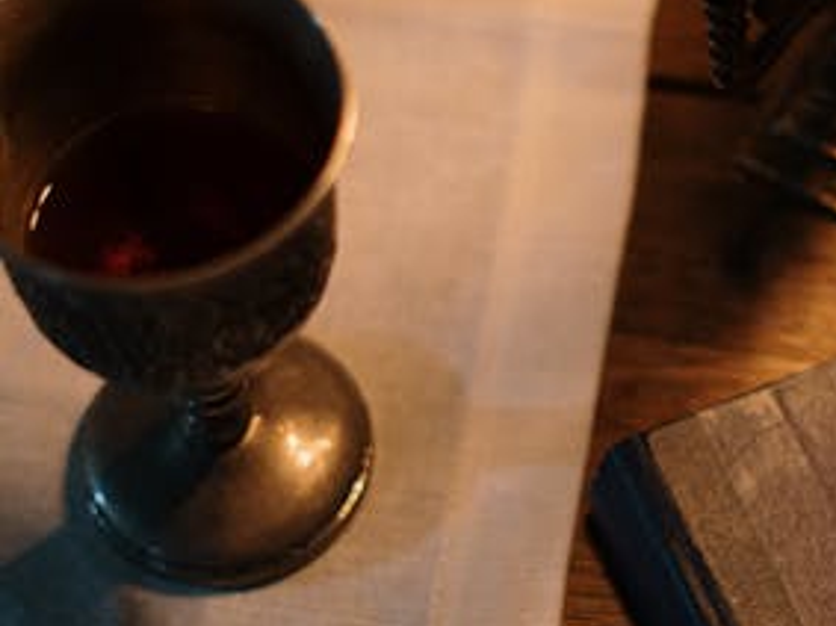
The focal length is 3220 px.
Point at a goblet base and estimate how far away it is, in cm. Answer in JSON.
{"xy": [225, 479], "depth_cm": 68.6}
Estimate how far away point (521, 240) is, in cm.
73.1
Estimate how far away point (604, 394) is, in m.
0.713
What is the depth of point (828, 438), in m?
0.670
